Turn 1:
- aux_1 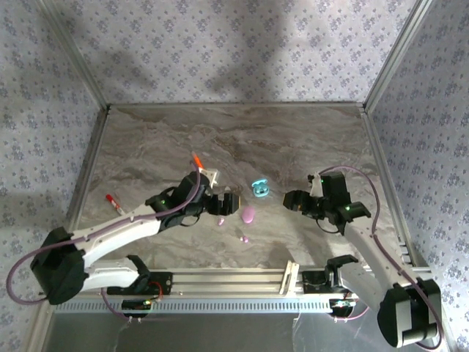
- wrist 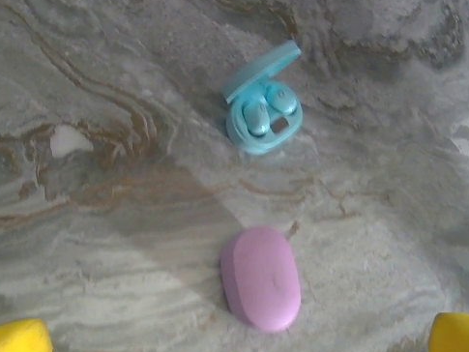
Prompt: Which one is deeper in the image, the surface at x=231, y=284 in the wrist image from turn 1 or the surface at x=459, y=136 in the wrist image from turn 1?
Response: The surface at x=459, y=136 in the wrist image from turn 1 lies farther out.

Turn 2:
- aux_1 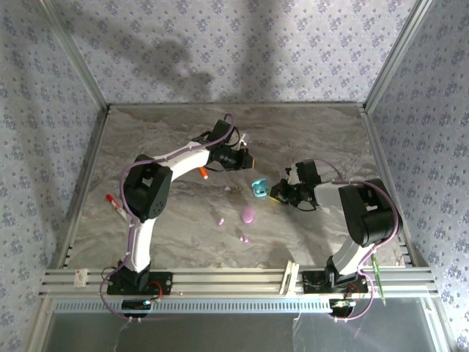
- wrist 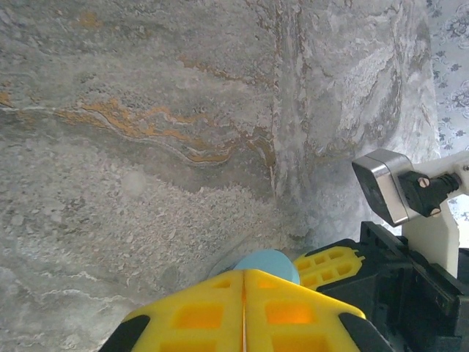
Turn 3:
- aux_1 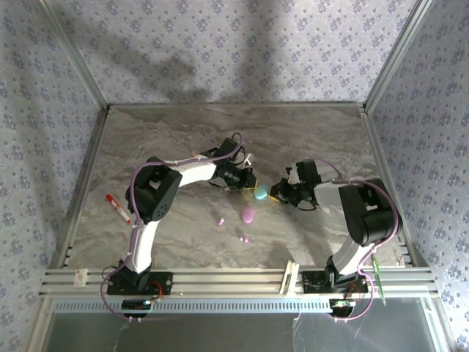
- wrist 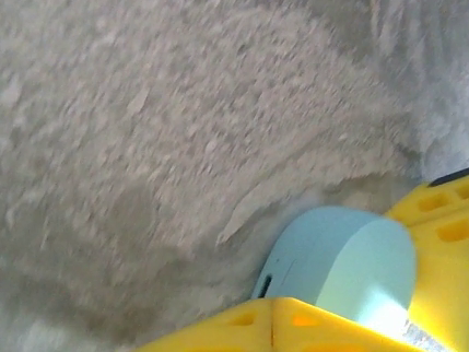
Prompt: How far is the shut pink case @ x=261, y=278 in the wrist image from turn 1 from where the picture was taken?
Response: The camera is 208 mm from the shut pink case @ x=261, y=278 in the wrist image from turn 1.

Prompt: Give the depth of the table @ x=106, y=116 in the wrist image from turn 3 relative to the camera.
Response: That's 84 mm.

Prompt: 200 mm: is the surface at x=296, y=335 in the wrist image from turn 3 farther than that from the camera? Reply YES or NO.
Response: NO

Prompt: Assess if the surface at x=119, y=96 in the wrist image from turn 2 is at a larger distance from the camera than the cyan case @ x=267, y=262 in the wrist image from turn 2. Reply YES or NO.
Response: NO

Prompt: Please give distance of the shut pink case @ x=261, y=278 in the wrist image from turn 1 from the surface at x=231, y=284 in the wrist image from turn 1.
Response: Just about 17 mm.

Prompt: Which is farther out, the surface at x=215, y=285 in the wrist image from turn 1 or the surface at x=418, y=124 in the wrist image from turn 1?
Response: Looks like the surface at x=418, y=124 in the wrist image from turn 1.

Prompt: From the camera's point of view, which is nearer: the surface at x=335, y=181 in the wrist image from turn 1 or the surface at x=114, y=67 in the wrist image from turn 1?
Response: The surface at x=114, y=67 in the wrist image from turn 1 is closer.

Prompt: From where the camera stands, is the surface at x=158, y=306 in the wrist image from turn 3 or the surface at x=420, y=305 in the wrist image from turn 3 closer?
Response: Looks like the surface at x=158, y=306 in the wrist image from turn 3.

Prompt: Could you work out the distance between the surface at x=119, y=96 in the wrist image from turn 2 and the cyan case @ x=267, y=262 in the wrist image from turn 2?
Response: 113 mm

